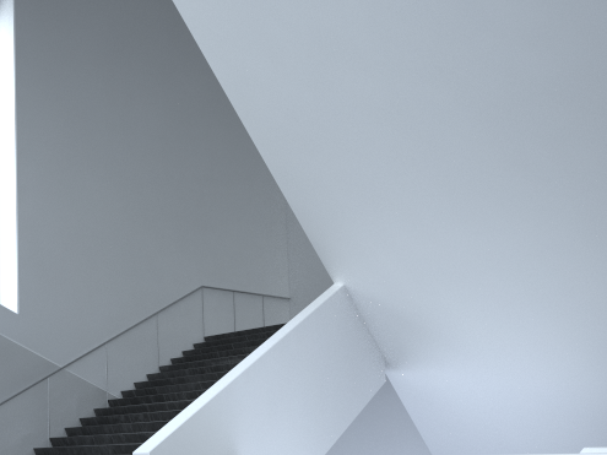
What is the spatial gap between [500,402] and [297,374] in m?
3.72

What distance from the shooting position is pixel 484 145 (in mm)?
12107

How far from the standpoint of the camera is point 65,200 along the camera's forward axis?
2050 cm

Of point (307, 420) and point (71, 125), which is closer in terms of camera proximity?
point (307, 420)

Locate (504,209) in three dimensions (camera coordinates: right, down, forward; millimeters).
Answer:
(2365, -212, 12821)

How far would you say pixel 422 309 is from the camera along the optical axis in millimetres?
16169

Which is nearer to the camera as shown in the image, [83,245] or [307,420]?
[307,420]

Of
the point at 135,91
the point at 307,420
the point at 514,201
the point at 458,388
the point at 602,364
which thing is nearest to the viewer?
the point at 514,201

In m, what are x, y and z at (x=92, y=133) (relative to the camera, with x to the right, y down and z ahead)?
(-4.11, -1.83, 21.39)

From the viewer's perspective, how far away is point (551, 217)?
1238 centimetres

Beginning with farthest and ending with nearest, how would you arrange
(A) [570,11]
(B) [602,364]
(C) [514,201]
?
(B) [602,364] → (C) [514,201] → (A) [570,11]

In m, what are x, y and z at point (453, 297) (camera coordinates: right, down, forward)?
(2.11, 0.99, 15.28)

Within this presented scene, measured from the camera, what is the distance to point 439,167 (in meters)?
13.0

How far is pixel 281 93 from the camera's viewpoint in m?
13.9

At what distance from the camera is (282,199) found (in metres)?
26.7

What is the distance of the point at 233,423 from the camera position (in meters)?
13.4

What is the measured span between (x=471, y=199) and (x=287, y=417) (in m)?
4.07

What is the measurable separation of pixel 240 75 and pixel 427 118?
115 inches

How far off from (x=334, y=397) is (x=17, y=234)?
6785mm

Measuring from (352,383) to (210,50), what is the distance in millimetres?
5841

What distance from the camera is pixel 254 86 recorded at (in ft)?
46.5

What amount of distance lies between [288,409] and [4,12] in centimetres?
994

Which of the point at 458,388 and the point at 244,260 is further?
the point at 244,260
